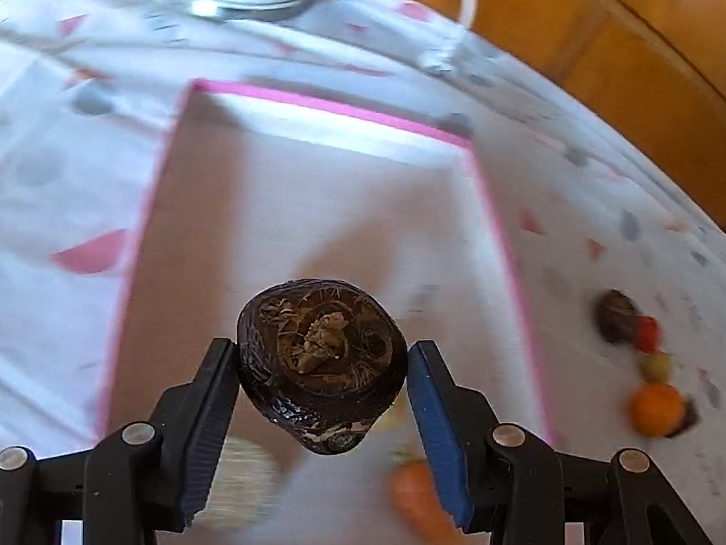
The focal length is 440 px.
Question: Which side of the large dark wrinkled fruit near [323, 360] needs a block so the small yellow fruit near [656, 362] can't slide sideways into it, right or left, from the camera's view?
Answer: Right.

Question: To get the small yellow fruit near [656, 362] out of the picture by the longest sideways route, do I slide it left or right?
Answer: Left.

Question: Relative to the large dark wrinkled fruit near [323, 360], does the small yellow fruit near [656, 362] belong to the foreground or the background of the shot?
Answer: The background.

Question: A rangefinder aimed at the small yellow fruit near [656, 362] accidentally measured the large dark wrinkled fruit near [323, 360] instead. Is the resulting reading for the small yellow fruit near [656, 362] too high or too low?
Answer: Too low.

